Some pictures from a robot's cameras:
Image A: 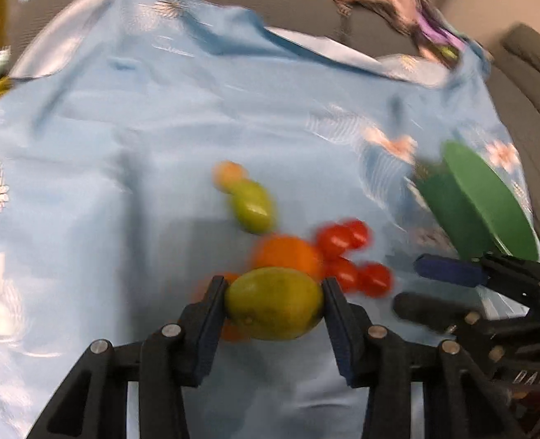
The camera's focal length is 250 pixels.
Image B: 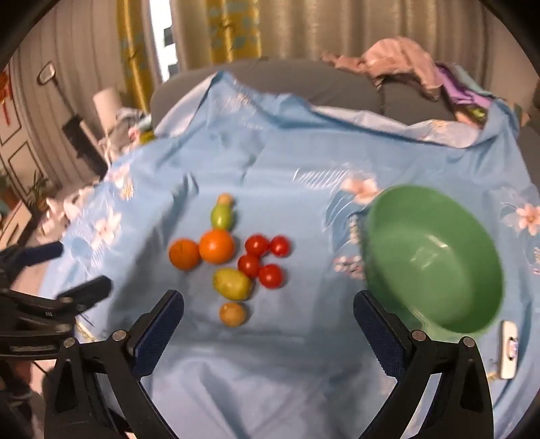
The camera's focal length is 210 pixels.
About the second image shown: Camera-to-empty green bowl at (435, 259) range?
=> About 22.8 centimetres from the camera.
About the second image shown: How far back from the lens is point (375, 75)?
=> 41.7 centimetres from the camera.
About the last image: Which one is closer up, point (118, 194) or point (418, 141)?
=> Looks like point (118, 194).
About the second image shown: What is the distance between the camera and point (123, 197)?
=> Around 36.8 centimetres.
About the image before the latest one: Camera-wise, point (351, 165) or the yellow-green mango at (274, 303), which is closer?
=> The yellow-green mango at (274, 303), by the look of it.
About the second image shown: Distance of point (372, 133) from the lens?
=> About 48.8 centimetres from the camera.
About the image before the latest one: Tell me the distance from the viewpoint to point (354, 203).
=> 25.1 centimetres or so.
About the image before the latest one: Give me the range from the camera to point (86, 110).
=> Approximately 22.4 centimetres.
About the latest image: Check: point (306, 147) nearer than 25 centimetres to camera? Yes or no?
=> No
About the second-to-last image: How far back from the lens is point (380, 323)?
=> Point (380, 323) sits about 17.6 centimetres away.
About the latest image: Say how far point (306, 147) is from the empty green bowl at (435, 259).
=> It's about 36.1 centimetres.
